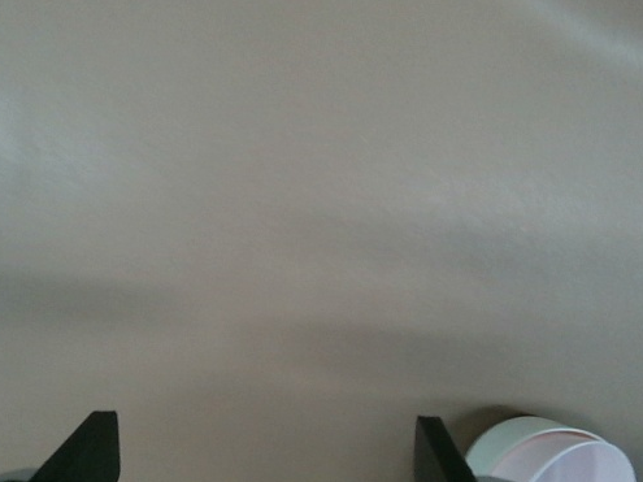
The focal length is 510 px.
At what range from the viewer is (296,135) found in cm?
34.4

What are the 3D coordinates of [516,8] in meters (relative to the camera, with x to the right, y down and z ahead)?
(0.136, -0.163, 0.361)

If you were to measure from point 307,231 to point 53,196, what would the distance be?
6.68 inches

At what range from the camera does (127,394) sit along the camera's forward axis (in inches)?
13.33

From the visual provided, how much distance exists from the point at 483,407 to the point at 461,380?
0.092 feet

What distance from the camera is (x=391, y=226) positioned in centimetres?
35.9

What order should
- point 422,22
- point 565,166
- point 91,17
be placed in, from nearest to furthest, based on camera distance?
point 91,17 < point 422,22 < point 565,166

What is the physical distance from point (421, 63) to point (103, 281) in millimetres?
264

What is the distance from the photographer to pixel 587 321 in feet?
1.267

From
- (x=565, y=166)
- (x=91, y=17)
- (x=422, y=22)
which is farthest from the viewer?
(x=565, y=166)

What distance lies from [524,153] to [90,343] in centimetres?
33.2

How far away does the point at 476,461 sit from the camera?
1.184 ft

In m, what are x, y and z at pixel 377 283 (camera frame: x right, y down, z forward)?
(0.039, 0.031, 0.360)

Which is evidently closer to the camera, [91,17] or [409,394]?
[91,17]

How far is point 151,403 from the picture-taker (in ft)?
1.120

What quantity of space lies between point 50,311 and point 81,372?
47mm

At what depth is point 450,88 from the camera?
358 millimetres

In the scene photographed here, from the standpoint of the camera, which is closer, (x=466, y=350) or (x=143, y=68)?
(x=143, y=68)

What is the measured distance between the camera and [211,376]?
346 millimetres

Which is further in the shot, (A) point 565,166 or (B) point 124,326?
(A) point 565,166

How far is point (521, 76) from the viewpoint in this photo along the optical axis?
36.5cm

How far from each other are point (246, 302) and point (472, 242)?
167mm

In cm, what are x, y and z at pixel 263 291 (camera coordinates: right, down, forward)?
(-4.1, 3.5, 34.8)
